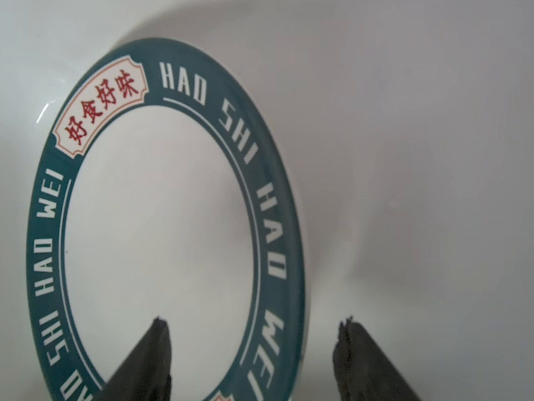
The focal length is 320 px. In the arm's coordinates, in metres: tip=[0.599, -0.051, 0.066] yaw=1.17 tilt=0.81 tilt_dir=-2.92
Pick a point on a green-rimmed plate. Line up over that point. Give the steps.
Green-rimmed plate: pixel (160, 226)
Where the gripper would land: (272, 329)
Offset right in the picture ≈ -0.067 m
Offset up in the picture ≈ 0.030 m
Picture right, in the arm's axes = (cos(yaw), sin(yaw)) = (cos(1.17), sin(1.17)) = (0.390, 0.921)
Picture up, in the arm's axes = (-sin(yaw), cos(yaw)) = (-0.921, 0.390)
Move = offset right × picture right + offset up × picture up = -0.067 × (0.390, 0.921) + 0.030 × (-0.921, 0.390) = (-0.054, -0.050) m
Goal = tip + move = (0.599, -0.051) + (-0.054, -0.050) = (0.545, -0.101) m
Distance to move = √((-0.054)² + (-0.050)²) = 0.074 m
Lined up before the move (within 0.02 m)? 0.074 ≥ 0.02, so no
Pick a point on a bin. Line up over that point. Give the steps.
Bin: pixel (471, 103)
Where the gripper would land: (272, 329)
Offset right in the picture ≈ 0.062 m
Offset up in the picture ≈ 0.067 m
Picture right, in the arm's axes = (cos(yaw), sin(yaw)) = (cos(1.17), sin(1.17)) = (0.390, 0.921)
Picture up, in the arm's axes = (-sin(yaw), cos(yaw)) = (-0.921, 0.390)
Move = offset right × picture right + offset up × picture up = 0.062 × (0.390, 0.921) + 0.067 × (-0.921, 0.390) = (-0.038, 0.083) m
Goal = tip + move = (0.599, -0.051) + (-0.038, 0.083) = (0.561, 0.032) m
Distance to move = √((-0.038)² + 0.083²) = 0.091 m
Lined up before the move (within 0.02 m)? 0.091 ≥ 0.02, so no
